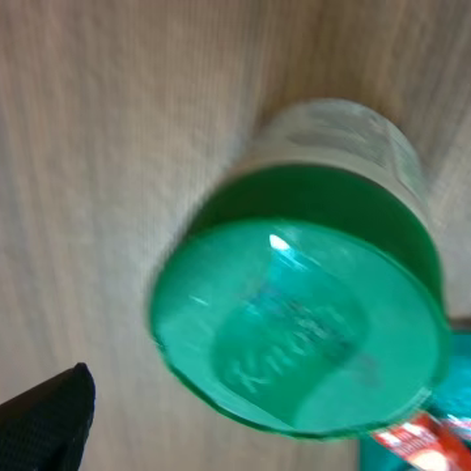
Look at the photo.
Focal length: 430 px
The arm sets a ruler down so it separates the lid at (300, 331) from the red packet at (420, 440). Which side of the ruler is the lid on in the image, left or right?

left

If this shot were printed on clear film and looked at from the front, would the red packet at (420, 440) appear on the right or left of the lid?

right

